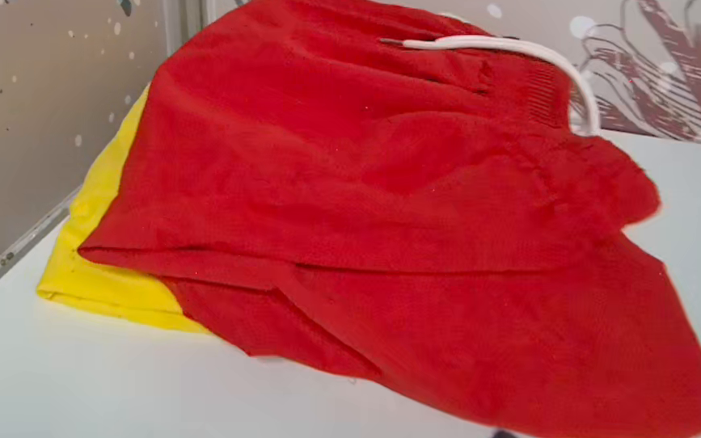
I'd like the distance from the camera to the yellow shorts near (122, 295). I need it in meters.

0.28

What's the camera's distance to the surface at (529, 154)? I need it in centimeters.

31

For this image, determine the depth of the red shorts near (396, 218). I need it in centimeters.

26

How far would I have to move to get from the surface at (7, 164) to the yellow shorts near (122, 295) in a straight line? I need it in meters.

0.17

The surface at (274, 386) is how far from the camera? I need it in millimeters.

269

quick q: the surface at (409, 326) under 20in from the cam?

yes

